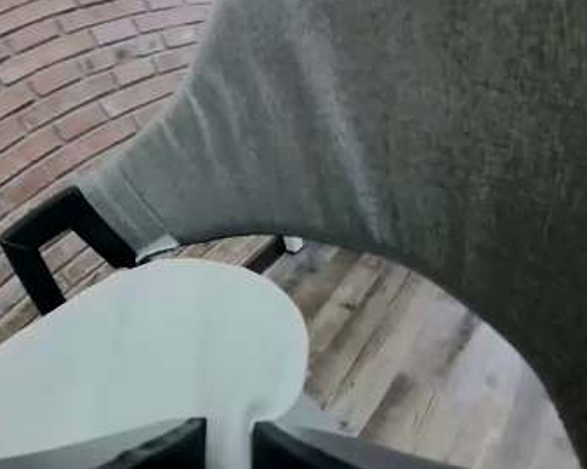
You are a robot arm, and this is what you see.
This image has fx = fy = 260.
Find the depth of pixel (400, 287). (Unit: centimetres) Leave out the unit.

86

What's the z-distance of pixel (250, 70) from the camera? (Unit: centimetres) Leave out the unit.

18

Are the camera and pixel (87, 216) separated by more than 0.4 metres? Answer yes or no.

no

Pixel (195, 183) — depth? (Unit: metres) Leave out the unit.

0.23

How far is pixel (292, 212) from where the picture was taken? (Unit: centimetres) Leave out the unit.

22

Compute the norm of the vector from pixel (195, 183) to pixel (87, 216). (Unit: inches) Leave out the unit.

5

